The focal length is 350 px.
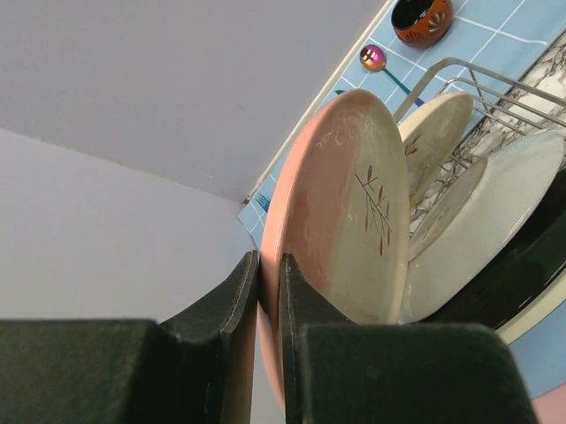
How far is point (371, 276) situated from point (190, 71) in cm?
52.6

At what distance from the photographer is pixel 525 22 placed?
43.1 cm

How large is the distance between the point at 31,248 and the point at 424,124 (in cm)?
47.9

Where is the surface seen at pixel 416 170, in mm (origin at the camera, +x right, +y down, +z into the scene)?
(141, -50, 373)

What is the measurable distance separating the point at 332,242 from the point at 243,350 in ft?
0.41

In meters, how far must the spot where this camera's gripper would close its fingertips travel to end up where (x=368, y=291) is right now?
0.11

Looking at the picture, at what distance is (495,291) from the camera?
0.22 metres

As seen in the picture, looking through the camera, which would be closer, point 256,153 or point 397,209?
point 397,209

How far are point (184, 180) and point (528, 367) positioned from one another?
691 mm

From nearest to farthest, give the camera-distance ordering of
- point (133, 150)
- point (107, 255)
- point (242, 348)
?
point (242, 348)
point (107, 255)
point (133, 150)

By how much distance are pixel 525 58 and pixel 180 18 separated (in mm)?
491

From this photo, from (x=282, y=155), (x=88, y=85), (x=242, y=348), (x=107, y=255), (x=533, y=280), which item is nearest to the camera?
(x=242, y=348)

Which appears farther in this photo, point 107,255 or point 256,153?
point 256,153

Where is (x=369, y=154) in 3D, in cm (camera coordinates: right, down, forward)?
(5.4, -4.0, 22.2)

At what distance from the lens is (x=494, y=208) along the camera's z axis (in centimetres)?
24.7

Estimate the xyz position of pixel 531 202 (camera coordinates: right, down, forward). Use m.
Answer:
(0.164, -0.009, 0.228)

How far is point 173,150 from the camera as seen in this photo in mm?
705

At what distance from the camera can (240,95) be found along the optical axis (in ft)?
2.21

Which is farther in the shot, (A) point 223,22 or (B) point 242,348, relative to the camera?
(A) point 223,22

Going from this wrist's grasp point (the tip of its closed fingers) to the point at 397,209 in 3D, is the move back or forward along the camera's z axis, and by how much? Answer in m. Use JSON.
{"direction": "forward", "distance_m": 0.116}

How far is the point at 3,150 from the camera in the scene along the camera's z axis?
20.59 inches

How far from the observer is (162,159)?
2.325 feet

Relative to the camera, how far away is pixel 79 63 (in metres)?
0.54

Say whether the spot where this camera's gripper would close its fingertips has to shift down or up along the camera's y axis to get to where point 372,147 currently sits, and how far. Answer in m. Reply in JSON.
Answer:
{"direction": "up", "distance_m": 0.063}

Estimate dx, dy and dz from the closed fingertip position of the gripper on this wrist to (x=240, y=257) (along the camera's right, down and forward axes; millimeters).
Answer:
(-84, 64, 545)

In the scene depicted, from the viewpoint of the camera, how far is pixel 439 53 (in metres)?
0.52

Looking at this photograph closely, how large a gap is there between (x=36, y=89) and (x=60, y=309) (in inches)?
14.31
